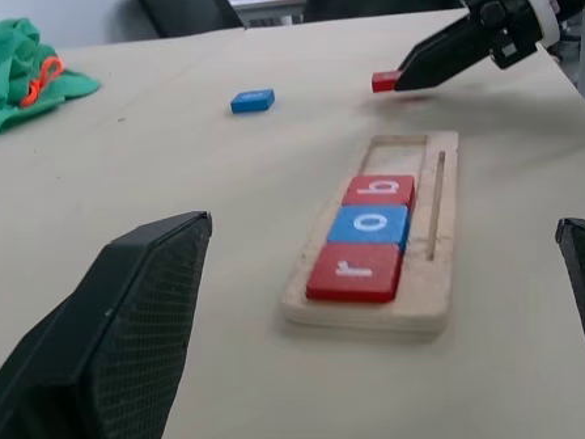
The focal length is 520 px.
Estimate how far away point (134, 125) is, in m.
0.45
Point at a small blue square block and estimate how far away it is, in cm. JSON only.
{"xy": [357, 224], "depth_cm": 21.3}
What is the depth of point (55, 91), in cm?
51.6
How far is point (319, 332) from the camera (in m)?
0.18
